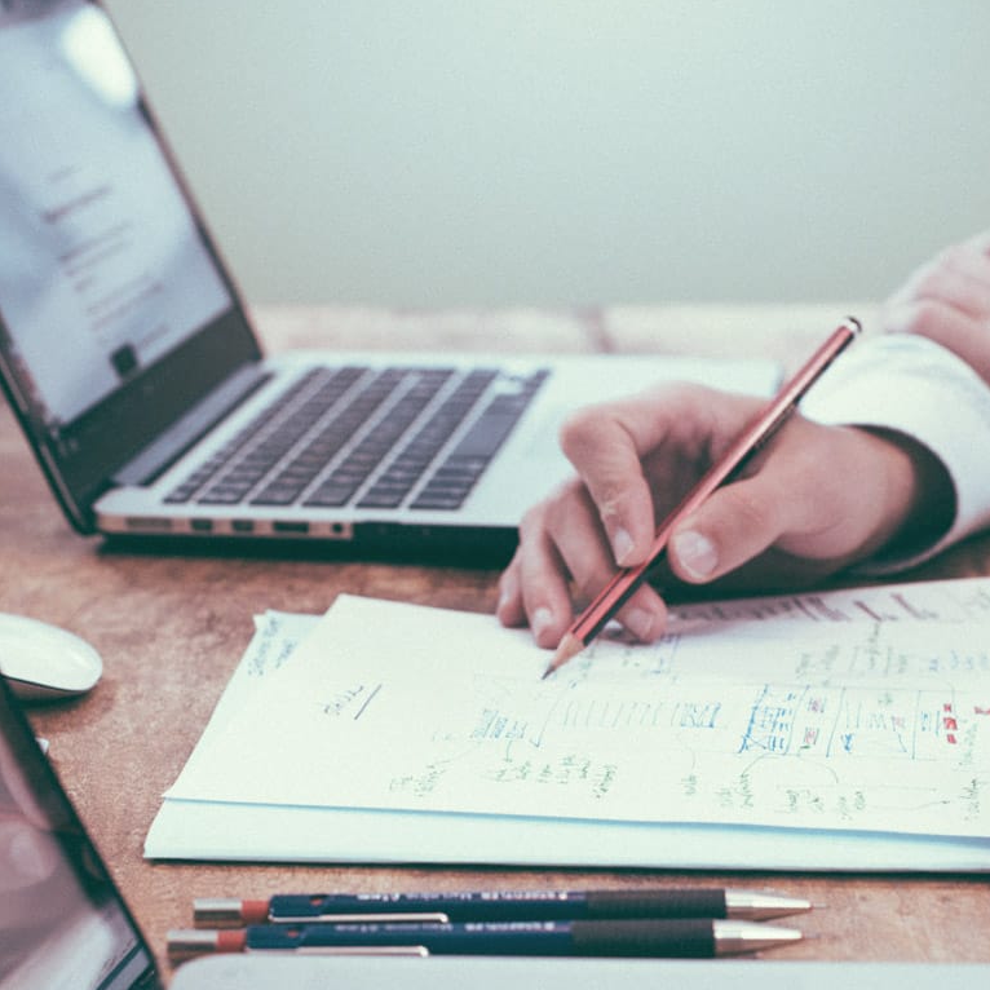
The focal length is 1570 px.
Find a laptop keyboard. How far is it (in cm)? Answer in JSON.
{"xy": [366, 438], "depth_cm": 59.4}
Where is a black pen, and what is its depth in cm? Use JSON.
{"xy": [493, 936], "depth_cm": 33.4}
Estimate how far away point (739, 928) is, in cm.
34.1
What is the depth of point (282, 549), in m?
0.541
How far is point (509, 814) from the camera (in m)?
0.378
